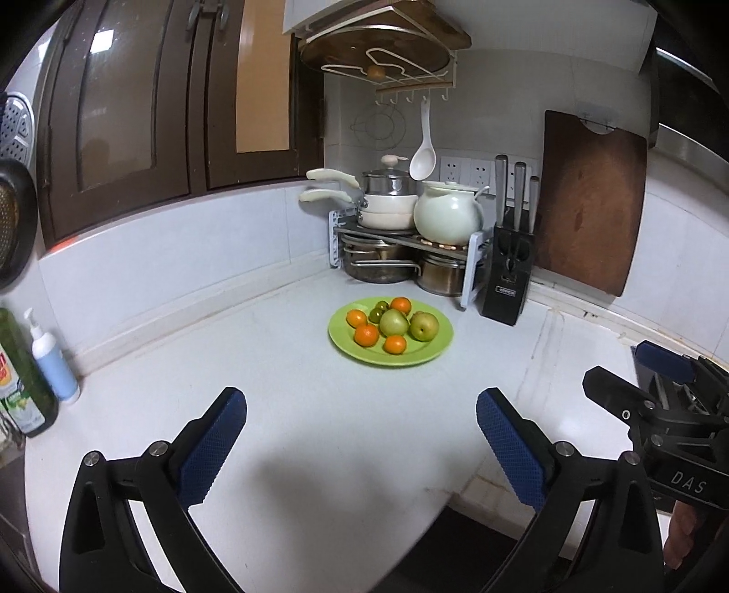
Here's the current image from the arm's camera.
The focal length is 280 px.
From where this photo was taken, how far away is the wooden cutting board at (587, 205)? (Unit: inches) 17.4 in.
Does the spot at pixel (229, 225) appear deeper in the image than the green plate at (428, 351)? Yes.
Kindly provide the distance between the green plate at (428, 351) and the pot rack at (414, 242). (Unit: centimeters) 26.2 cm.
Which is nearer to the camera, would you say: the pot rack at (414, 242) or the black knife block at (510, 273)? The black knife block.
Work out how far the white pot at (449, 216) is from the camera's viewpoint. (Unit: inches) 20.5 in.
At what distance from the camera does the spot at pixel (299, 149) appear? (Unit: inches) 26.3 in.
